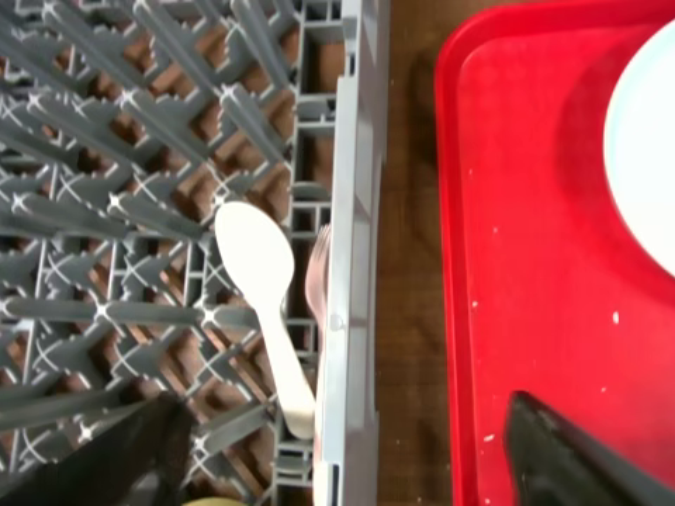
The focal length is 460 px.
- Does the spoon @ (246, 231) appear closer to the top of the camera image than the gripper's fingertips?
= yes
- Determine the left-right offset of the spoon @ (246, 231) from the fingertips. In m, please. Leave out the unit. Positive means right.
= -0.048
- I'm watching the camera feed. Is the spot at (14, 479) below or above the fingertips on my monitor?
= below
